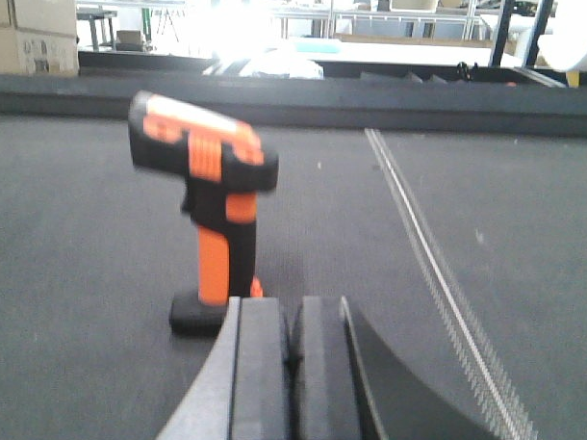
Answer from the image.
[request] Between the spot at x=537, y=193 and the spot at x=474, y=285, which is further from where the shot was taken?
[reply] The spot at x=537, y=193
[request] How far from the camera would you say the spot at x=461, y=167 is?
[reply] 751 mm
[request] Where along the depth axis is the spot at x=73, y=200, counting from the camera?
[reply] 591 mm
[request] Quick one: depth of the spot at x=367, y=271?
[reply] 476 mm
